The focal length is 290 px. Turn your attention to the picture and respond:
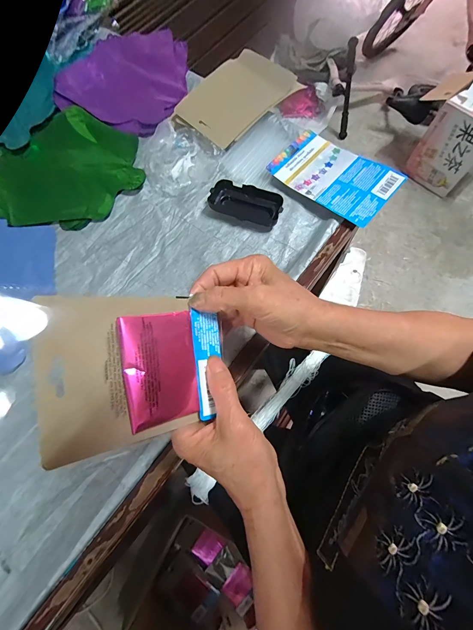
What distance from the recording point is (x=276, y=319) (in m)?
0.263

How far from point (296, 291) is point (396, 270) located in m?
1.115

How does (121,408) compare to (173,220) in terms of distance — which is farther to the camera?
(173,220)

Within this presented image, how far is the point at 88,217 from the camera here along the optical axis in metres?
0.464

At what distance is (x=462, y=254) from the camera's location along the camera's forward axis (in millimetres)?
1216

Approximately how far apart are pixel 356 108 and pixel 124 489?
5.947 feet

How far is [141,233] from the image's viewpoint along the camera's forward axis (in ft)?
1.499

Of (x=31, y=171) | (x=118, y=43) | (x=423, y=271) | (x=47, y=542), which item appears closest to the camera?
(x=47, y=542)

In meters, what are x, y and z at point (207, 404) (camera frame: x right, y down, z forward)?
(-0.027, 0.082, 0.270)

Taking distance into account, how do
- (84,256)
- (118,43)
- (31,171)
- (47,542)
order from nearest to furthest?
(47,542) → (84,256) → (31,171) → (118,43)

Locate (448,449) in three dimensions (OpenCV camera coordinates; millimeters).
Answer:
(161, 102, 223)

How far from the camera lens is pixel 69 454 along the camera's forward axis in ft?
0.635

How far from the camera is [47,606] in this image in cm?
30.0

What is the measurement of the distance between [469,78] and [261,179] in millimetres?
1223

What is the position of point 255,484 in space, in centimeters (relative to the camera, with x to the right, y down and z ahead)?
(1.5, 13.9, 24.2)

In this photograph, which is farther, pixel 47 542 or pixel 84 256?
pixel 84 256

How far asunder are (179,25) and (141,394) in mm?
2347

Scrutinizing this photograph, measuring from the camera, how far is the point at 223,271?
28.9 cm

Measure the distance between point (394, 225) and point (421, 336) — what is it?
3.794 feet

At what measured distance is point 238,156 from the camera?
0.486m

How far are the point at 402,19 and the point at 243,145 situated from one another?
1698mm

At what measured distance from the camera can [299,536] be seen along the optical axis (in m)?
0.274
